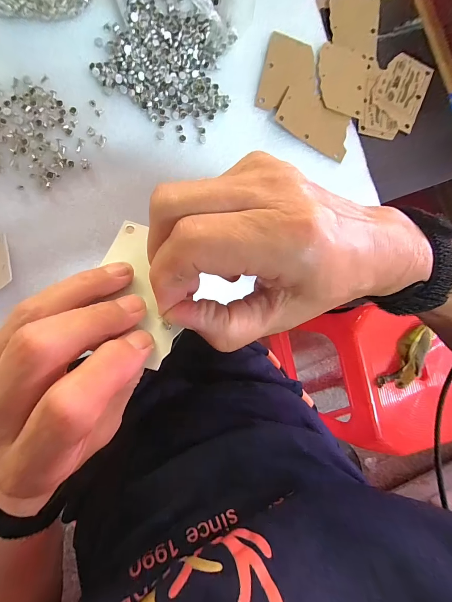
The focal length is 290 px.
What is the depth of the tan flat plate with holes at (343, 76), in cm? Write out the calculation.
Opposite edges: (343, 46), (343, 115)
Physical size ~ 6.9 cm
Apparent size = 115 - 46 = 69 px
Distance from the camera = focal length * physical size / apparent size = 290 * 6.9 / 69 = 29.0 cm
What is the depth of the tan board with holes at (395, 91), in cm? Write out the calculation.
Opposite edges: (408, 55), (376, 138)
Physical size ~ 9.5 cm
Apparent size = sqrt((408 - 376)**2 + (138 - 55)**2) = 89 px
Distance from the camera = focal length * physical size / apparent size = 290 * 9.5 / 89 = 31.0 cm
